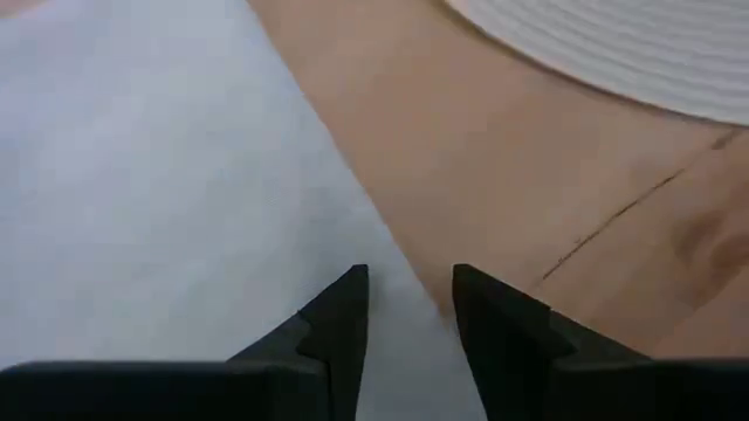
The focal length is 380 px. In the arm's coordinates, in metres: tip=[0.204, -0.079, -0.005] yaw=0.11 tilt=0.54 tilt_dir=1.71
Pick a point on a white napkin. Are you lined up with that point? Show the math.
White napkin: at (189, 214)
Spot straight below the gripper: (410, 281)
Offset right in the image: about -0.073 m
Offset up in the image: about 0.022 m
Image right, in the arm's axes = (cos(yaw), sin(yaw)) = (cos(0.11), sin(0.11)) = (0.994, 0.110)
Image up, in the arm's axes = (-sin(yaw), cos(yaw)) = (-0.110, 0.994)
Move = offset right * image right + offset up * image up = -0.073 * (0.994, 0.110) + 0.022 * (-0.110, 0.994) = (-0.075, 0.014) m
Goal = tip + move = (0.204, -0.079) + (-0.075, 0.014) = (0.129, -0.065) m
Length of the move = sqrt((-0.075)^2 + 0.014^2) = 0.076 m
Lined up (within 0.02 m)? 0.076 >= 0.02, so no
